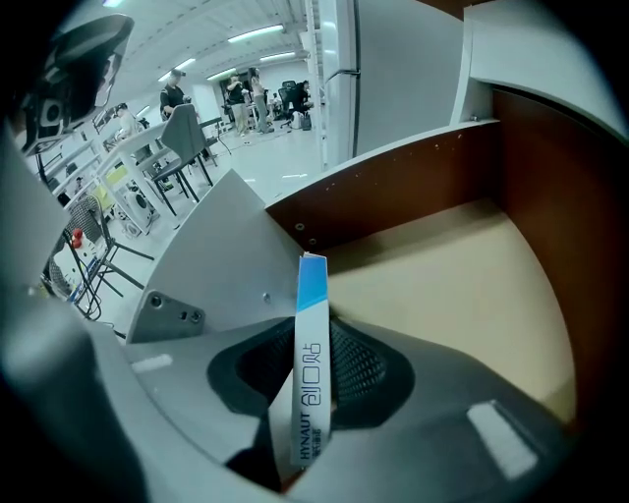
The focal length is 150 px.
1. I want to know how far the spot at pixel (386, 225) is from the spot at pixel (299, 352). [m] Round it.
about 0.16 m
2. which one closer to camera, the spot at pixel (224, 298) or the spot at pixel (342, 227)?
the spot at pixel (224, 298)
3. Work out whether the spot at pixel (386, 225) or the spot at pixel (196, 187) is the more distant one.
the spot at pixel (196, 187)
